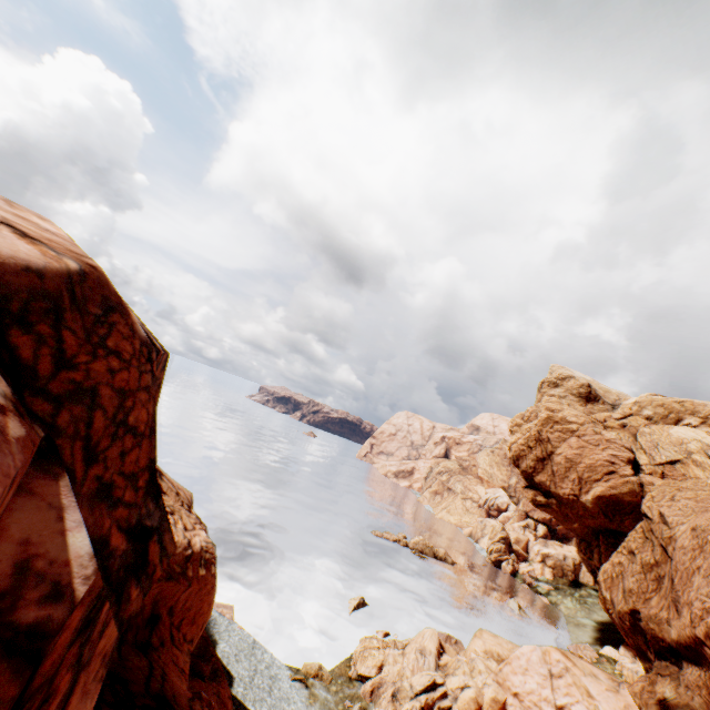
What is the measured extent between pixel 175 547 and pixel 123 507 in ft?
6.68

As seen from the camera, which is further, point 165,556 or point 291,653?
point 291,653

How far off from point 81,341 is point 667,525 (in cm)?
3143

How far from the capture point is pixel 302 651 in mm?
32688

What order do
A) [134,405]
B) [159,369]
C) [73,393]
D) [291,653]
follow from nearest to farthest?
[73,393]
[134,405]
[159,369]
[291,653]

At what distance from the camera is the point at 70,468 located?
438 cm

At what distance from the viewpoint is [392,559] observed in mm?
61031

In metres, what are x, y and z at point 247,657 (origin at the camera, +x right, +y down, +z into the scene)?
(-8.64, 24.40, 28.66)

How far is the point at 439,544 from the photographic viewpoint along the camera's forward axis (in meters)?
79.1

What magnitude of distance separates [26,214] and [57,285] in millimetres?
2605

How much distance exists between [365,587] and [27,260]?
5507 cm

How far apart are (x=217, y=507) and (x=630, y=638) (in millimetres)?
52335

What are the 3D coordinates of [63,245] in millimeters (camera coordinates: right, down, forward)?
(-4935, -1852, 6016)

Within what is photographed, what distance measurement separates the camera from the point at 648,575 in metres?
22.2

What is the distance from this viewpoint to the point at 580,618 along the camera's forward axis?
2486 inches

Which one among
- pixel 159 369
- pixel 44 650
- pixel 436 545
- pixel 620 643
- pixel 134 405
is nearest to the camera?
pixel 44 650

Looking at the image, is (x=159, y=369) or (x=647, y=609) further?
(x=647, y=609)

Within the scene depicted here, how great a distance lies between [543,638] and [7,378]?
234 ft

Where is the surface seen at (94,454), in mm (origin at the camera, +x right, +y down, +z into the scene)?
(-3567, 1361, 4867)

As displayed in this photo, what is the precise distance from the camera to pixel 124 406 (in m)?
5.65

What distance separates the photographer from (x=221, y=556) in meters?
43.3

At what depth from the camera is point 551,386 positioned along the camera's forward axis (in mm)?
66750
